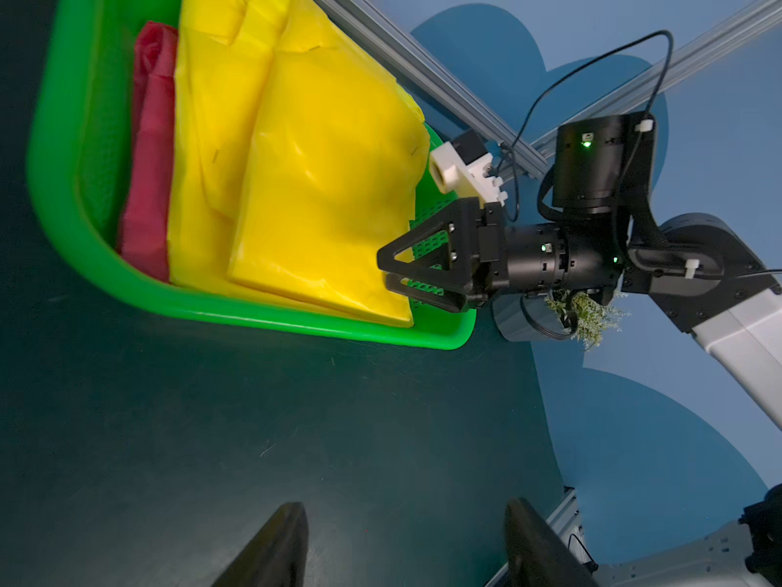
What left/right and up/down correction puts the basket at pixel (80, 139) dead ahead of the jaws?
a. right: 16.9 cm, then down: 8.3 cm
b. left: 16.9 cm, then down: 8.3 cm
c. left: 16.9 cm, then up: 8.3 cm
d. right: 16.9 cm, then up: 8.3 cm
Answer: c. left: 16.9 cm, then up: 8.3 cm
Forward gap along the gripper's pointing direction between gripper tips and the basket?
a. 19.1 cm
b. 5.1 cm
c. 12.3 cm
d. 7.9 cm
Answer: c. 12.3 cm
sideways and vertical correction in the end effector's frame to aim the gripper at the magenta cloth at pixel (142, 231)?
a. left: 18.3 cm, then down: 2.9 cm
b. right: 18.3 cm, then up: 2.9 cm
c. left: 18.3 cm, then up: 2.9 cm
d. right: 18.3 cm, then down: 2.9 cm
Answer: c. left: 18.3 cm, then up: 2.9 cm
